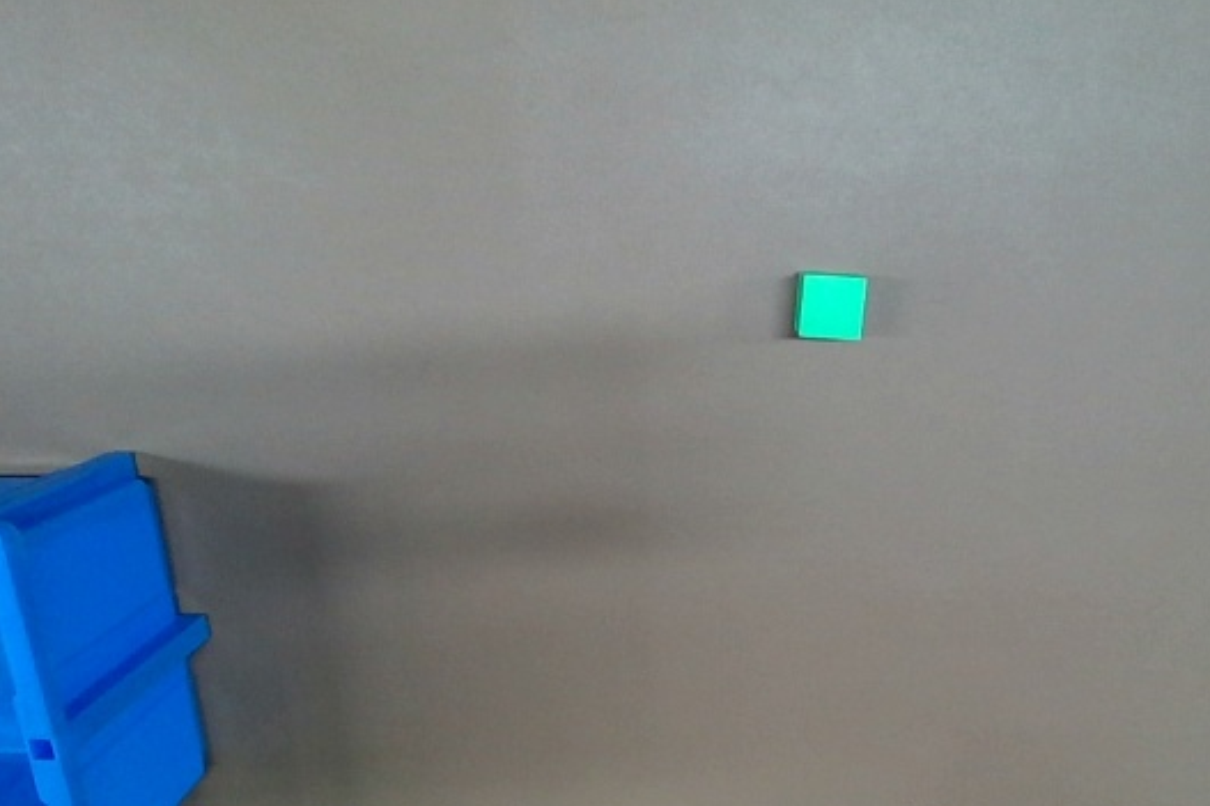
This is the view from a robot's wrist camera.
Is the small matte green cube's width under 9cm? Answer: yes
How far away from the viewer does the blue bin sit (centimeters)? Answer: 48.7cm
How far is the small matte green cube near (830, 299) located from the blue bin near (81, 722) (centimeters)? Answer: 47.8cm
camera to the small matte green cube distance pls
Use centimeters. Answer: 50.0cm
